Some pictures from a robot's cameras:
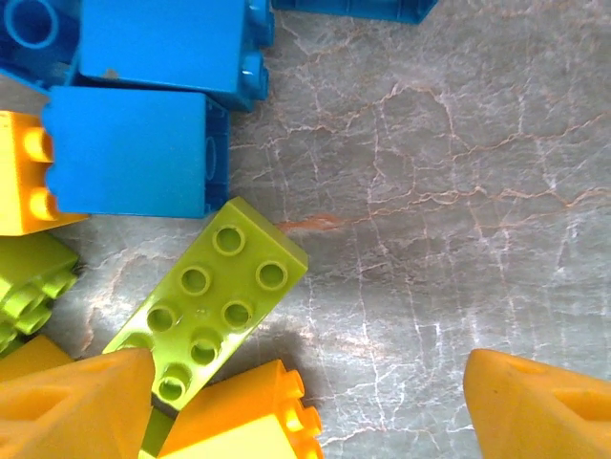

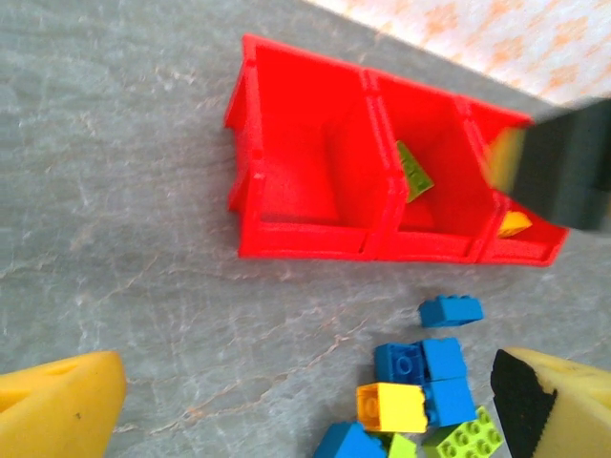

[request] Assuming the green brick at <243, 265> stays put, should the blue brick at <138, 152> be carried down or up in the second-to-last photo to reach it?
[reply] down
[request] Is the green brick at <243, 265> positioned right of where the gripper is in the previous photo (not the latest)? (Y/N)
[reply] N
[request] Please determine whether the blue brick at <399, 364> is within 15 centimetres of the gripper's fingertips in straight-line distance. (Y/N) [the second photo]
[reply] N
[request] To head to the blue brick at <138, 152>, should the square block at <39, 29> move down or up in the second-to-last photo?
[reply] down
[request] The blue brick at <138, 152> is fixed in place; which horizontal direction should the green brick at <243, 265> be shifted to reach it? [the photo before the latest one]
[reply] left
